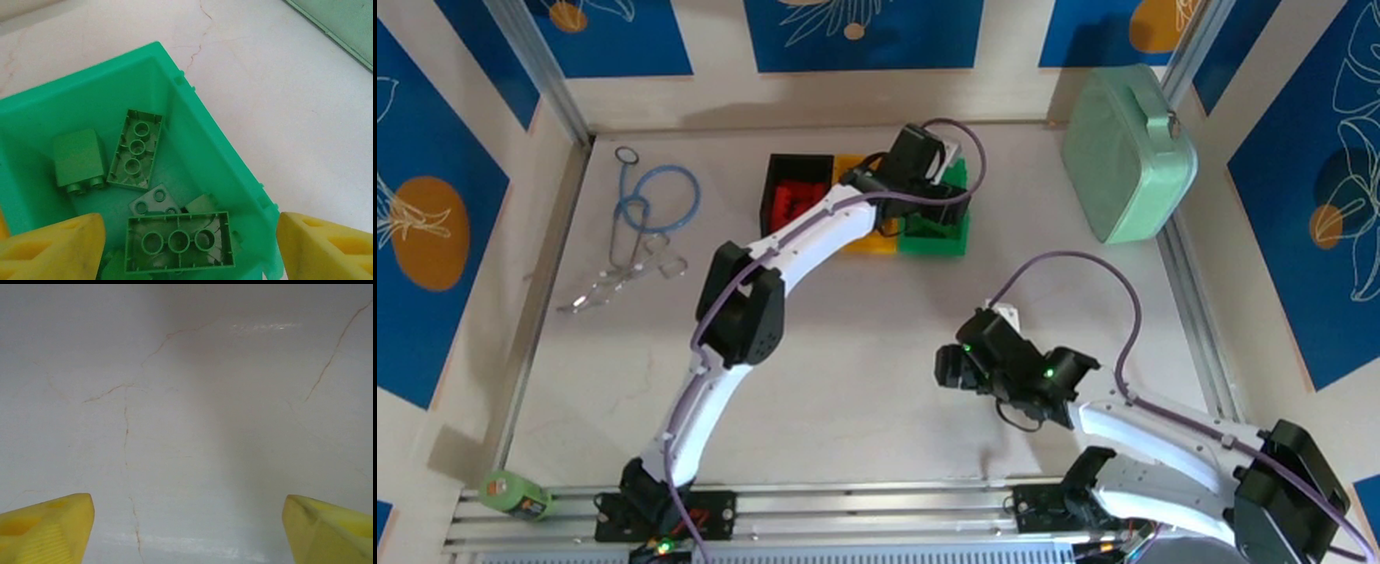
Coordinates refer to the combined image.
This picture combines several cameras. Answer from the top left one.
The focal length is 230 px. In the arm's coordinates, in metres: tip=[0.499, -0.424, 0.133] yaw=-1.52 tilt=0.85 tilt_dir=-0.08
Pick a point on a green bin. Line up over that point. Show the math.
Green bin: at (193, 117)
Where the gripper would land: (179, 228)
Offset right in the picture: about 0.006 m
Offset up in the picture: about 0.065 m
Picture right, in the arm's axes = (cos(yaw), sin(yaw)) = (cos(-1.52), sin(-1.52)) = (0.051, -0.999)
Picture up, in the arm's axes = (-sin(yaw), cos(yaw)) = (0.999, 0.051)
Move = offset right * picture right + offset up * picture up = 0.006 * (0.051, -0.999) + 0.065 * (0.999, 0.051) = (0.065, -0.003) m
Goal = tip + move = (0.499, -0.424) + (0.065, -0.003) = (0.564, -0.427) m
Length of the move = sqrt(0.065^2 + (-0.003)^2) = 0.065 m
Lined up before the move (within 0.02 m)? 0.065 >= 0.02, so no
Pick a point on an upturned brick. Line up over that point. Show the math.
Upturned brick: at (177, 243)
Where the gripper would land: (179, 228)
Offset right in the picture: about 0.000 m
Offset up in the picture: about -0.008 m
Picture right, in the arm's axes = (cos(yaw), sin(yaw)) = (cos(-1.52), sin(-1.52)) = (0.051, -0.999)
Picture up, in the arm's axes = (-sin(yaw), cos(yaw)) = (0.999, 0.051)
Move = offset right * picture right + offset up * picture up = 0.000 * (0.051, -0.999) + (-0.008) * (0.999, 0.051) = (-0.008, 0.000) m
Goal = tip + move = (0.499, -0.424) + (-0.008, 0.000) = (0.491, -0.424) m
Length of the move = sqrt((-0.008)^2 + 0.000^2) = 0.008 m
Lined up before the move (within 0.02 m)? 0.008 < 0.02, so yes
